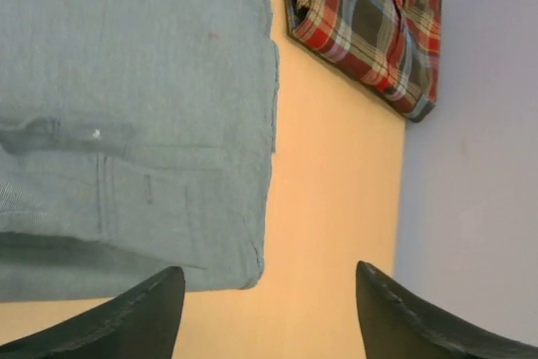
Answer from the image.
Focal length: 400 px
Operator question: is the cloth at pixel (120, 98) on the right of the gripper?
No.
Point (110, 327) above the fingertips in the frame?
No.
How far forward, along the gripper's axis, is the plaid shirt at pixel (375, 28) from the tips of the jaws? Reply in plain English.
The remaining forward travel before the fingers are even with the plaid shirt is 36.7 cm.
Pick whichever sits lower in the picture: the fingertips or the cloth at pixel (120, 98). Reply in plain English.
The fingertips are lower in the picture.
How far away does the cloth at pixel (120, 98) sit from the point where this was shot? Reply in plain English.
The cloth at pixel (120, 98) has a depth from the camera of 26.0 cm.
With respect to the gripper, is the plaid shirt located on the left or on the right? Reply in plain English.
Aligning the TCP with the plaid shirt requires a shift to the right.
